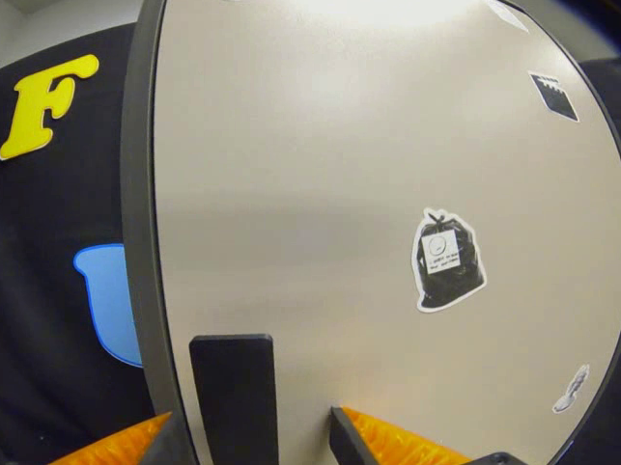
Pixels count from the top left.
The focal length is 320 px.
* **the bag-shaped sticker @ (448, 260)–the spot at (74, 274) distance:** 28.6 inches.
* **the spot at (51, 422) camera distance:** 19.3 inches.
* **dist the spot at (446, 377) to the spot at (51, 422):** 38.6 inches.
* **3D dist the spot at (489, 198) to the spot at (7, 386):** 42.9 inches.
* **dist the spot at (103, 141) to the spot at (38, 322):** 21.1 inches.
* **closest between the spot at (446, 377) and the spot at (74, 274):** The spot at (446, 377).
